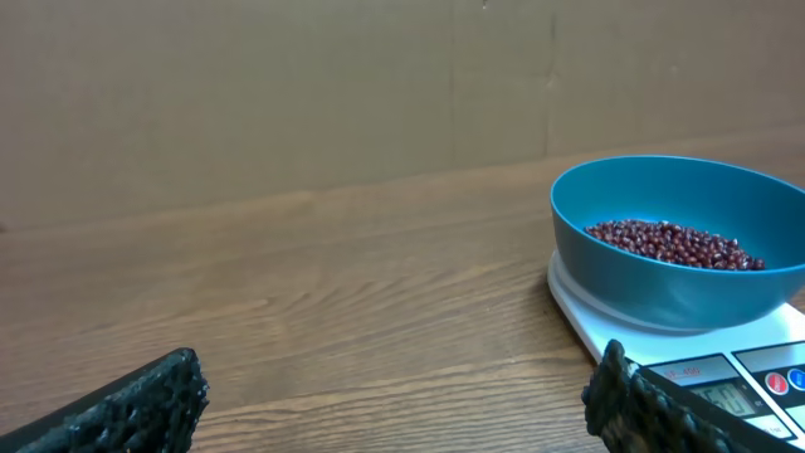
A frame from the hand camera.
Which is closer to your fingertips, the white kitchen scale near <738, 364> or the teal bowl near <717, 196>? Reply in plain English. Answer: Closer one's the white kitchen scale.
To get my fingers lined up with the display near <722, 394>, which way and how far do I move sideways? Reply in plain English. Answer: Just about 19.4 cm to the right.
How far should I advance the hand so its fingertips are level with the display near <722, 394>? Reply in plain English. Answer: The display near <722, 394>: 10.5 cm.
